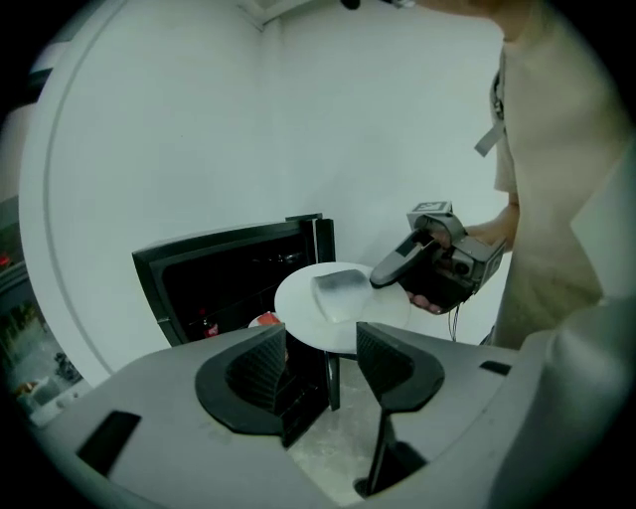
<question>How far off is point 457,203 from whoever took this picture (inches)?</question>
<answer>Around 20.8in.</answer>
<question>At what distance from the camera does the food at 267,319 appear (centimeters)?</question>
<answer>It's about 50.1cm away.</answer>
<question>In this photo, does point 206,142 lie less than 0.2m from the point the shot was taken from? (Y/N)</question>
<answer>N</answer>
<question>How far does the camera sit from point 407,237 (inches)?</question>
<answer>8.2in.</answer>
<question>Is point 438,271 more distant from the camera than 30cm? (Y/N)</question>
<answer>N</answer>
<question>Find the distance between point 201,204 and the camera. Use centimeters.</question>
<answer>Somewhere near 49.7cm.</answer>
